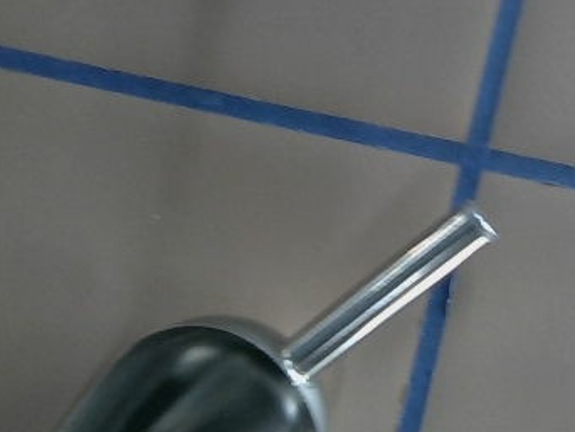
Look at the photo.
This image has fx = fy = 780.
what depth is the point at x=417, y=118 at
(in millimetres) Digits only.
340

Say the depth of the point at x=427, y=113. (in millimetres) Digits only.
339

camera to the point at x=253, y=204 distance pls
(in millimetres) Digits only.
355

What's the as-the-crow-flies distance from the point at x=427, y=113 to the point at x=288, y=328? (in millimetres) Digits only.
116

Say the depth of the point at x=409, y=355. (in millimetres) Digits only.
348

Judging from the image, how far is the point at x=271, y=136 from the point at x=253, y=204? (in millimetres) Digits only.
32

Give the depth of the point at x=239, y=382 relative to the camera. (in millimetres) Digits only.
321

